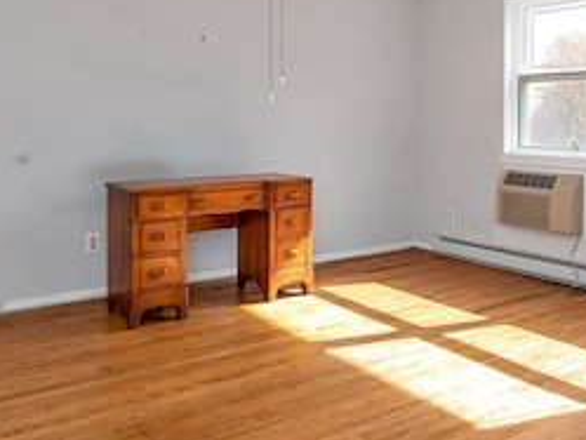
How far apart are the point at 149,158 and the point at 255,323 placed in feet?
4.57

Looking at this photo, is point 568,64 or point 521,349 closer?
point 521,349

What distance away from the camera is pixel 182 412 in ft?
9.35

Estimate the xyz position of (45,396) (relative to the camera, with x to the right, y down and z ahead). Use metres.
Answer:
(-1.02, 0.71, 3.06)

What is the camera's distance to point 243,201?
14.1 feet

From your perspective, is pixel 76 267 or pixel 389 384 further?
pixel 76 267

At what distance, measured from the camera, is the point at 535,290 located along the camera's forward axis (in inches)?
178

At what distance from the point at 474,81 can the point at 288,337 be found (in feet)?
8.93

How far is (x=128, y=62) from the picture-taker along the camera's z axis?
4425 millimetres

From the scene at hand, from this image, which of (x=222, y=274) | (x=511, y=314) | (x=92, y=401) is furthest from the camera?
(x=222, y=274)

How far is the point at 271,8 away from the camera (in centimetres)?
492

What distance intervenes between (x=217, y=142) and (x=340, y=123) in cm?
109

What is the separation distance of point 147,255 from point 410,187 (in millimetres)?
2728

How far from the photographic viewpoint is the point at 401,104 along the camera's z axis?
573cm

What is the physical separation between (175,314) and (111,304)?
407mm

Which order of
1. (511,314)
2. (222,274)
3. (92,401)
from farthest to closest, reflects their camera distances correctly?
(222,274)
(511,314)
(92,401)

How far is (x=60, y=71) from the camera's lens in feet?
13.8

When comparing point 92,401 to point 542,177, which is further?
point 542,177

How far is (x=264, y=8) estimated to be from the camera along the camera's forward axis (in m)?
4.89

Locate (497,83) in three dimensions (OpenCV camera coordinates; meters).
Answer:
(1.59, -1.06, 5.01)

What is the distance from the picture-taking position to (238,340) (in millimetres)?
3701

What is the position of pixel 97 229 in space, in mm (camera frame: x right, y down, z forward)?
(-1224, 32, 4486)

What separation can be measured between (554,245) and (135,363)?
116 inches
